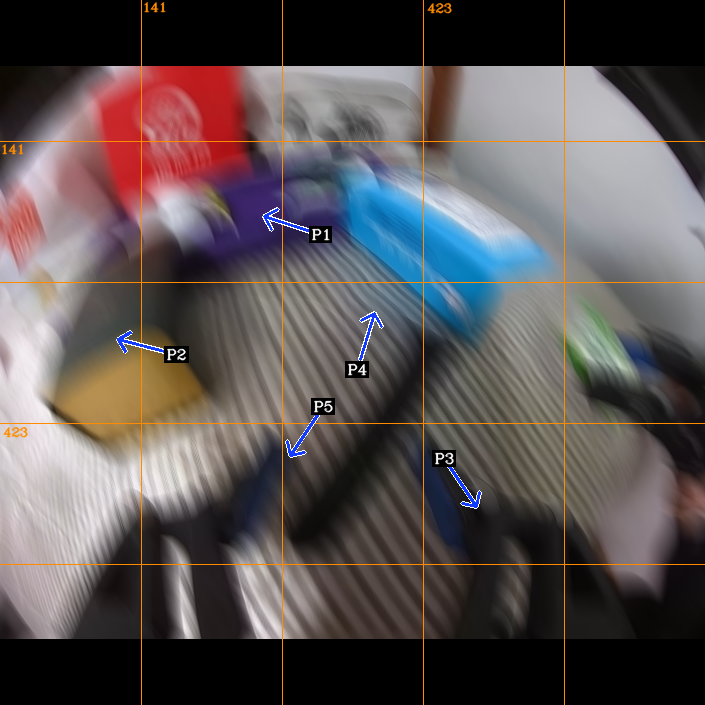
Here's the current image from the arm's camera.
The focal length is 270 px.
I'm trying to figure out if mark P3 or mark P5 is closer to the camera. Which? mark P3
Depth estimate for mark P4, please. approx. 0.174 m
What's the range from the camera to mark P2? approx. 0.076 m
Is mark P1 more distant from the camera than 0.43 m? no
